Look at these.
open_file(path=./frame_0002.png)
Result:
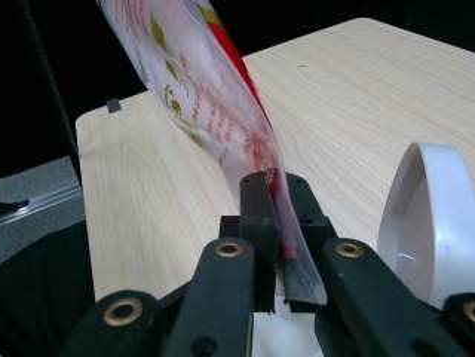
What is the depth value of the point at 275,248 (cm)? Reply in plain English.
That's 7.8cm.

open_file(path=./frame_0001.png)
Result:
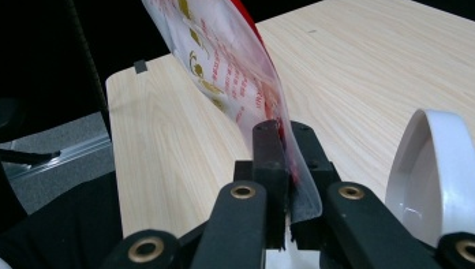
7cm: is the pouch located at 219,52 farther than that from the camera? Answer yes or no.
Yes.

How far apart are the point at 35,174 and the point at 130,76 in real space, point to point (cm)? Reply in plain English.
The distance is about 105.7cm.

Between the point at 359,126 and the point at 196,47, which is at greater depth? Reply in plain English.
I'd go with the point at 359,126.

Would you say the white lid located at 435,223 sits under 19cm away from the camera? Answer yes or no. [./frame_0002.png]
Yes.

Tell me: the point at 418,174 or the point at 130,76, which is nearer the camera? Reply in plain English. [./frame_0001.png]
The point at 418,174 sits closer.

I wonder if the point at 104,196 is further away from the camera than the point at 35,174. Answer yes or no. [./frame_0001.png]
No.

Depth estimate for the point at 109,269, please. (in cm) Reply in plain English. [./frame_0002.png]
Maybe 30.8cm.

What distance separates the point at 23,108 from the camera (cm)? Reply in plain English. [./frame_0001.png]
Around 43.6cm.

